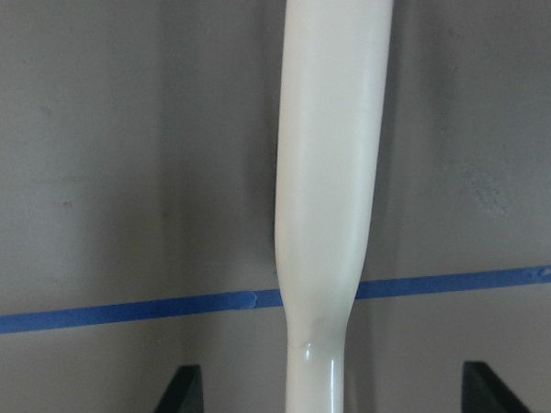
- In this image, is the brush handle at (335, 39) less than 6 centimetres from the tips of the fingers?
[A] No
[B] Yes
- A
